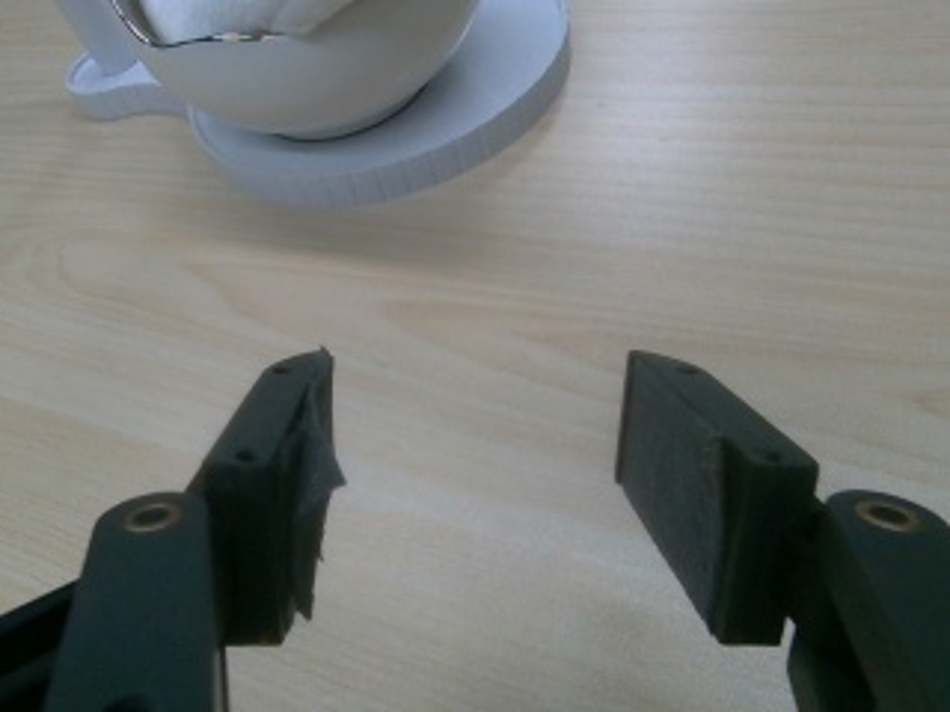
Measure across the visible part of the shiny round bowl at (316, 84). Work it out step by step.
Actual span: about 9.6 cm
Edge pixels: (149, 69), (437, 69)
Span in pixels = 437 - 149 = 288 px
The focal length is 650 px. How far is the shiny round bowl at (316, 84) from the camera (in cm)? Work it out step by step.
Distance = focal length * actual span / span in pixels = 650 * 9.6 / 288 = 21.7 cm
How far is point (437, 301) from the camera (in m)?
0.20
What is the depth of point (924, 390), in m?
0.15
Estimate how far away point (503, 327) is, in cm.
19.4
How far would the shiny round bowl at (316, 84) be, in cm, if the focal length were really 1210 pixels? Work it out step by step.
Distance = focal length * actual span / span in pixels = 1210 * 9.6 / 288 = 40.3 cm
